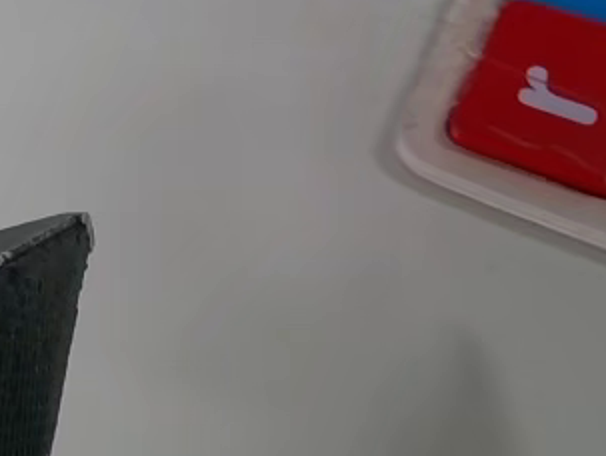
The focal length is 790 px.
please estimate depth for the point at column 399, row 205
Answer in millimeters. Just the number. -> 140
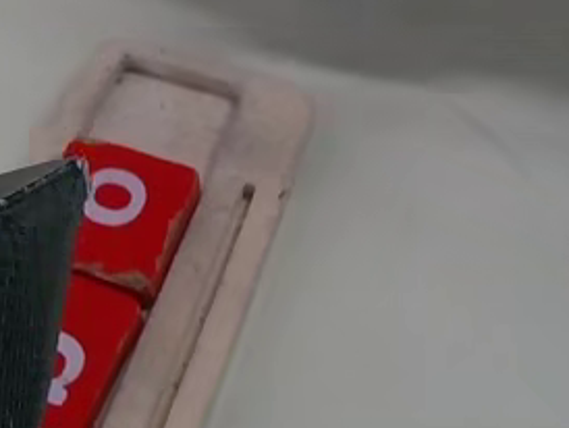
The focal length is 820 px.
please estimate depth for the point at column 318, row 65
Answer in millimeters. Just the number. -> 210
